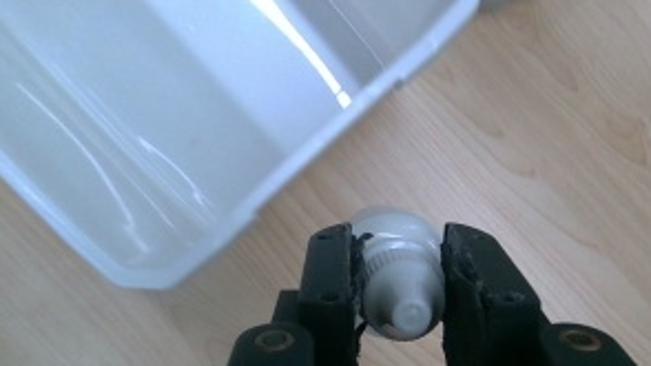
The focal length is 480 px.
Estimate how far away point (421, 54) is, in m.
0.172
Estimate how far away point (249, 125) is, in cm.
29.1
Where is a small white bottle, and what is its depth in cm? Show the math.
Location: (401, 291)
Endpoints: (364, 276), (441, 269)
Size in the image = sqrt((441 - 364)^2 + (276 - 269)^2) = 77 px
Actual size ≈ 1.6 cm
Depth = focal length * actual size / size in the image = 480 * 1.6 / 77 = 10.0 cm
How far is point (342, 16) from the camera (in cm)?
29.2
